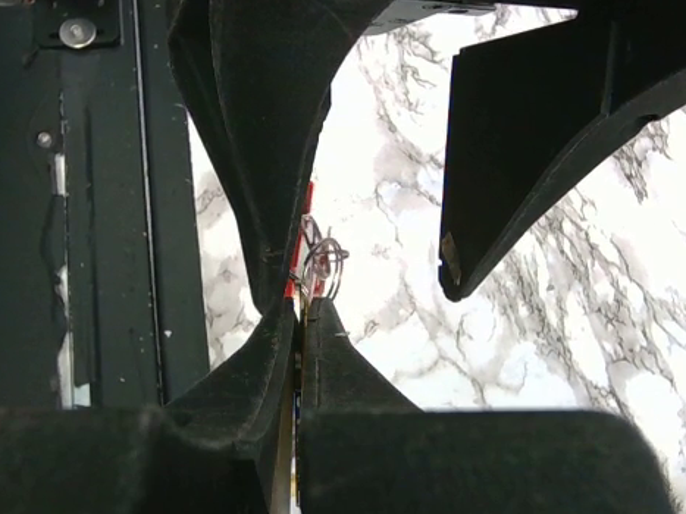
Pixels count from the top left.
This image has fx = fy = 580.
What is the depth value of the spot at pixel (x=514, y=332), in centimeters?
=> 45.8 centimeters
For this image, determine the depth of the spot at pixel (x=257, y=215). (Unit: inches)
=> 5.1 inches
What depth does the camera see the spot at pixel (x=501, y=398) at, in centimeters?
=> 44.3 centimeters
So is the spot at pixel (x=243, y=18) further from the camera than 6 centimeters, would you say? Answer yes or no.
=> yes
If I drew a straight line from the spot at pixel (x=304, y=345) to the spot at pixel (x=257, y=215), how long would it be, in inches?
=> 1.3 inches
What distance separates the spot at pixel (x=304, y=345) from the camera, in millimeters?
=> 110 millimeters
